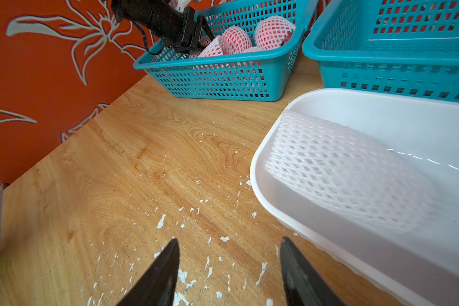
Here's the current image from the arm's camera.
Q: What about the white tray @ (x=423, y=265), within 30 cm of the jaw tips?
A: yes
